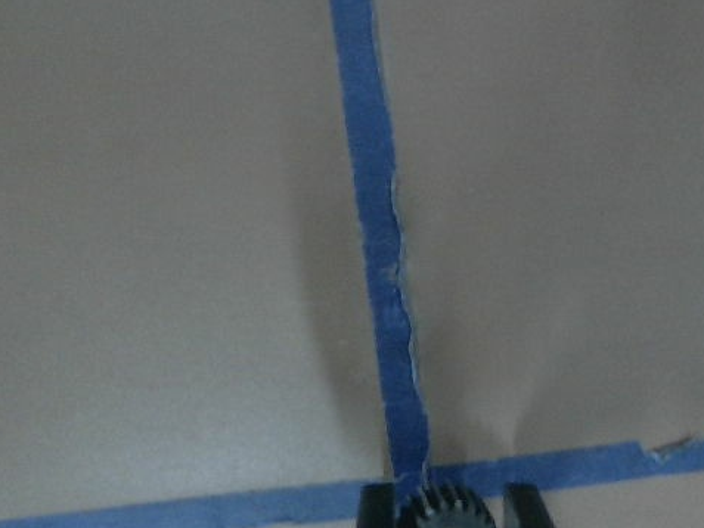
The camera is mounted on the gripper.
The estimated depth of the surface at [374, 140] from the camera is 15.3 centimetres.
The distance from the camera to the surface at [95, 381] comes out to 16.6 centimetres.
Measured from the camera, the surface at [362, 334] is 16.0 centimetres away.
